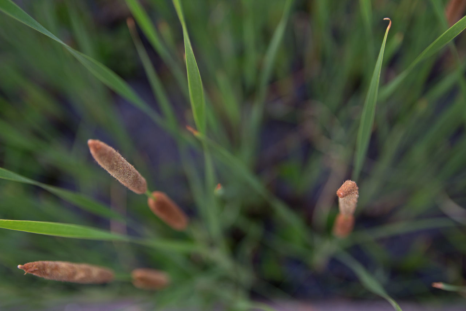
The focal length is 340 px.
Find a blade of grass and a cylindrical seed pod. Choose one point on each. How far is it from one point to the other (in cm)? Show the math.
Blade of grass: pixel (369, 112), depth ≈ 17.8 cm
Cylindrical seed pod: pixel (69, 272), depth ≈ 17.8 cm
Offset across the image ≈ 17.9 cm
Depth offset = 17.8 - 17.8 = 0.0 cm
Straight-line distance = √(offset across the image² + depth offset²) = √(17.9² + 0.0²) = 17.9 cm
